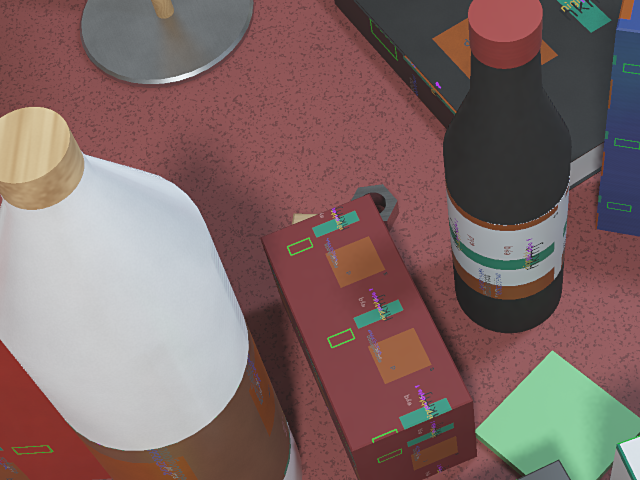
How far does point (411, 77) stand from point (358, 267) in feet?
0.59

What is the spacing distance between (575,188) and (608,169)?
0.232 ft

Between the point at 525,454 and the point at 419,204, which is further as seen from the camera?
the point at 419,204

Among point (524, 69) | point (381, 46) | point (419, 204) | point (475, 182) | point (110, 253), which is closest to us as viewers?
point (110, 253)

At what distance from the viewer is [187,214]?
1.503 feet

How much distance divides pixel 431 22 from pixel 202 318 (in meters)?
0.36

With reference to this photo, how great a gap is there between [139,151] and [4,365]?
0.26 meters

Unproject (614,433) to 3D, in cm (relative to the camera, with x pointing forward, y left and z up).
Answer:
(63.7, -15.2, -10.0)

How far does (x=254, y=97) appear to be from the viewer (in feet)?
2.59

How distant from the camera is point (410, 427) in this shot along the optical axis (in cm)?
58.3

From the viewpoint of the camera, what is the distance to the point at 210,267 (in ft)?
1.50

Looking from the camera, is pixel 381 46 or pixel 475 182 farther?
pixel 381 46

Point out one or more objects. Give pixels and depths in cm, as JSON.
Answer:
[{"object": "box", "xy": [372, 345], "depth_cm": 60.6}]

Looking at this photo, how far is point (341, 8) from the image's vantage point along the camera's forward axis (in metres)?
0.81

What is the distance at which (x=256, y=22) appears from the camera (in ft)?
2.70

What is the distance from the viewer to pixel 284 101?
0.79 m

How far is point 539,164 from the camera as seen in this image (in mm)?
555

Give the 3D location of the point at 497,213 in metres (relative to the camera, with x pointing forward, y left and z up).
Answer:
(0.576, -0.083, 0.012)
